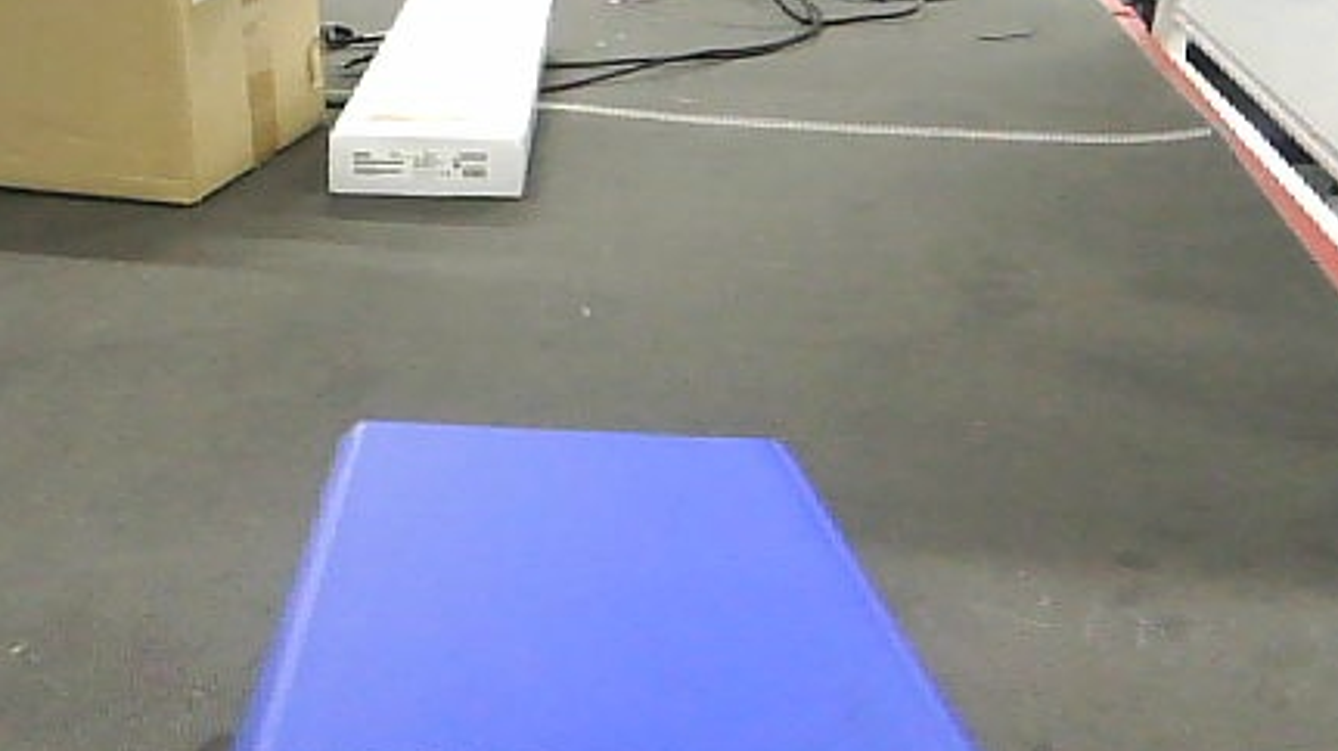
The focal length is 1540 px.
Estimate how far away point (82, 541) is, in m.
0.648
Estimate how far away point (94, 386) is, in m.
0.791
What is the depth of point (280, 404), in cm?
77.7
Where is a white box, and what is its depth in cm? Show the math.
Location: (436, 122)
Endpoints: (356, 90), (536, 95)
Span in pixels = √((536 − 356)² + (95 − 90)²) = 180 px
True span ≈ 13.7 cm
Distance = focal length × true span / span in pixels = 1540 × 13.7 / 180 = 117.2 cm
